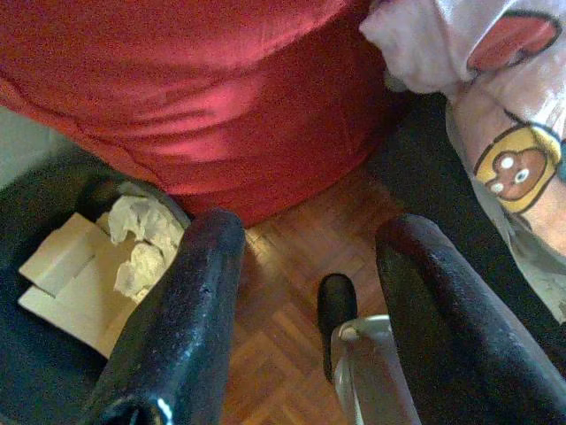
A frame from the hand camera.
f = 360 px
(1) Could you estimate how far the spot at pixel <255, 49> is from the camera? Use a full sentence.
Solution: The spot at pixel <255, 49> is at a depth of 233 millimetres.
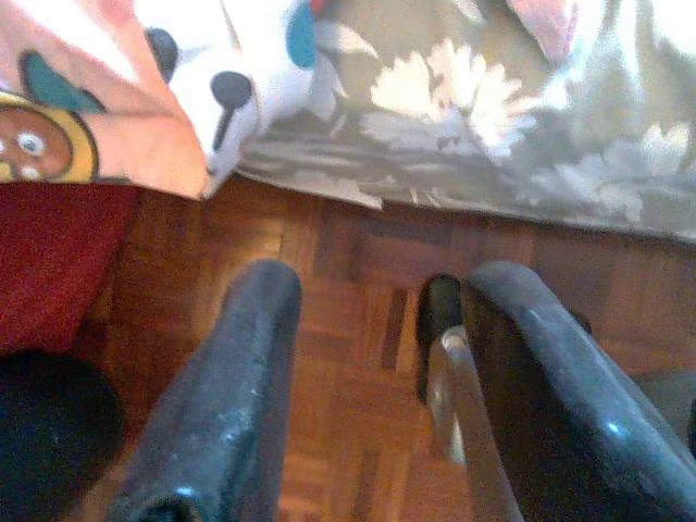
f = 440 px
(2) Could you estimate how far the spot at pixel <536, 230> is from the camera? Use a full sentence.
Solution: The spot at pixel <536, 230> is at a depth of 647 millimetres.
